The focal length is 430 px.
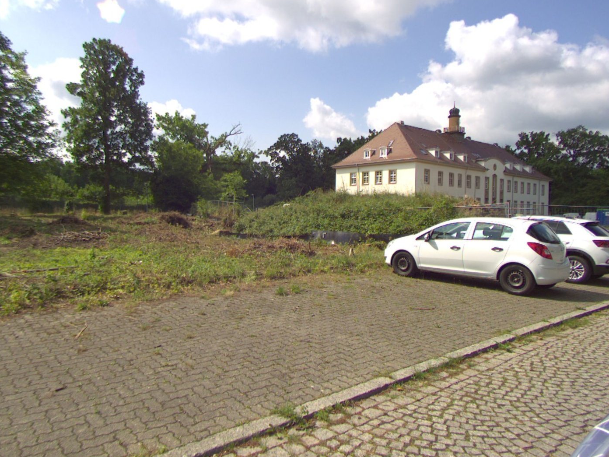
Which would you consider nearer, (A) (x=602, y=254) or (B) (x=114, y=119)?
(A) (x=602, y=254)

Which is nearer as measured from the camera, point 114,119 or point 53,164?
point 53,164

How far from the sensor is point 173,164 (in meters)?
53.6

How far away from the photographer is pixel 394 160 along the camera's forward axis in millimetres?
68594

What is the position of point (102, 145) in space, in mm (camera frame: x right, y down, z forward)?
(-26751, -10548, 54671)

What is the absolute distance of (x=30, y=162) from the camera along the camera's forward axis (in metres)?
38.1

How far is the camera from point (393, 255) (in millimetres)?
11152

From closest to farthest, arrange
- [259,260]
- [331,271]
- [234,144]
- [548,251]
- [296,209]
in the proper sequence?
[548,251] < [331,271] < [259,260] < [296,209] < [234,144]

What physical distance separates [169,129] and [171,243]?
6240cm

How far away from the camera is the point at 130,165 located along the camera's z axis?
57.5 metres

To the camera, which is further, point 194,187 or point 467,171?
point 467,171

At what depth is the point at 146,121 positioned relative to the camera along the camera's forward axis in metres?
52.9

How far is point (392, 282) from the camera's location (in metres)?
9.62

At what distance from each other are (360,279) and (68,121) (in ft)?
186

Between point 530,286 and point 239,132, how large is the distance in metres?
70.3

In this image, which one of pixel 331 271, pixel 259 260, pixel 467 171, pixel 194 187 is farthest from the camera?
pixel 467 171

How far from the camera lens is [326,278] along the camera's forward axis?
981 cm

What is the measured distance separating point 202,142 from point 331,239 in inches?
2136

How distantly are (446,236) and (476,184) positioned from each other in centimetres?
7280

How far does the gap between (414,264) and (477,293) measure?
189 cm

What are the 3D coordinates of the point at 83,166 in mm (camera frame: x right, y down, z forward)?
(-27839, -7511, 51994)

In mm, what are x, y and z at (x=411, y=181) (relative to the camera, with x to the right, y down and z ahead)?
(15840, -6893, 66829)

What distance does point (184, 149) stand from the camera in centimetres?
5622
